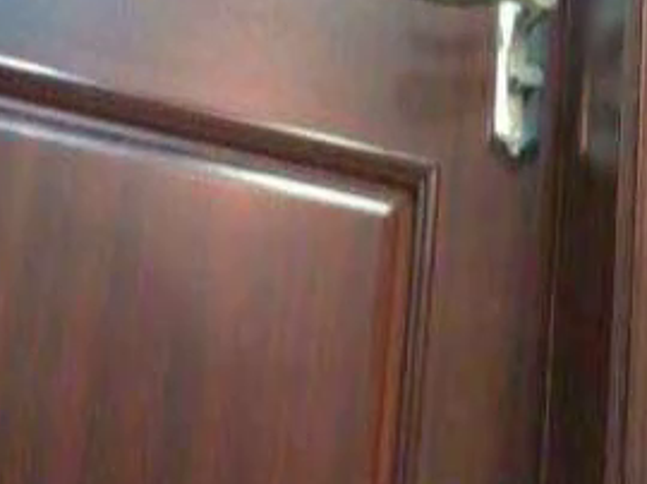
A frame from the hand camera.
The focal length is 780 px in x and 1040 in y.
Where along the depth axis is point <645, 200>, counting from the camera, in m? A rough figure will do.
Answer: 0.67 meters
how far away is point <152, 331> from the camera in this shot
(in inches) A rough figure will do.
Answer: 27 inches
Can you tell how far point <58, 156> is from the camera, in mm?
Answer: 690 millimeters
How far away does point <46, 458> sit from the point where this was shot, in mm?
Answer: 642 millimeters
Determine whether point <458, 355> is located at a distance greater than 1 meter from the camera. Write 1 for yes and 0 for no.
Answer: 0
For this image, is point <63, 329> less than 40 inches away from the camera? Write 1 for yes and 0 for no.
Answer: 1
